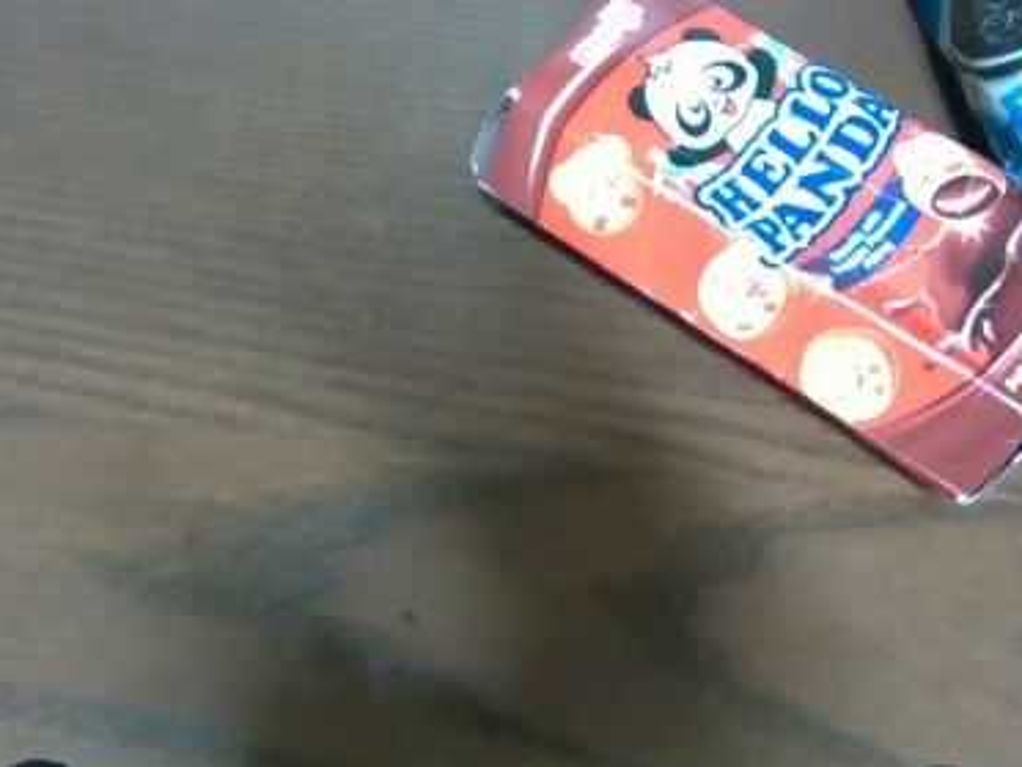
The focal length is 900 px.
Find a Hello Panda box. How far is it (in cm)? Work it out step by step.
Pixel: (809, 235)
Edge pixels: (721, 344), (876, 98)
Size in the image = √((876 − 721)² + (344 − 98)²) = 291 px
Physical size ≈ 6.7 cm
Depth = focal length × physical size / size in the image = 900 × 6.7 / 291 = 20.7 cm
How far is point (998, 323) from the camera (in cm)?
19.1
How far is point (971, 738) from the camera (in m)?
0.198
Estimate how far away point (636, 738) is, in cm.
19.5
